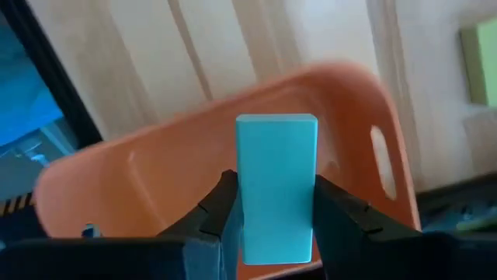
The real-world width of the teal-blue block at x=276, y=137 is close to 3 cm.
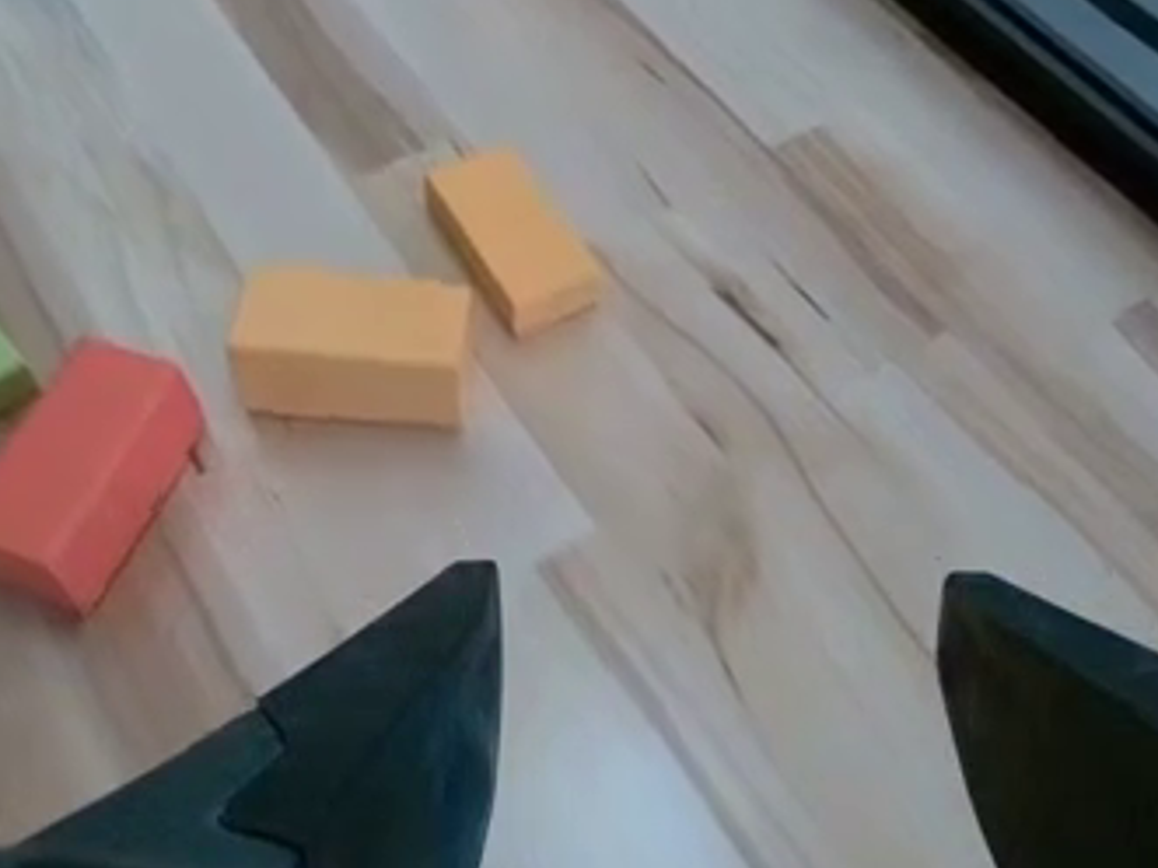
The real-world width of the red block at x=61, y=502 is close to 4 cm.
